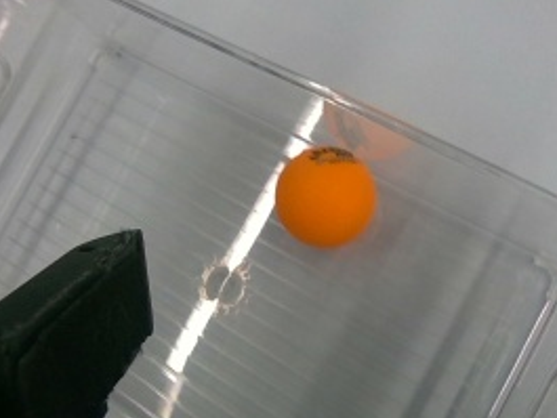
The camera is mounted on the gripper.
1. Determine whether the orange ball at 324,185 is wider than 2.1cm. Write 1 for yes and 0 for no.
1
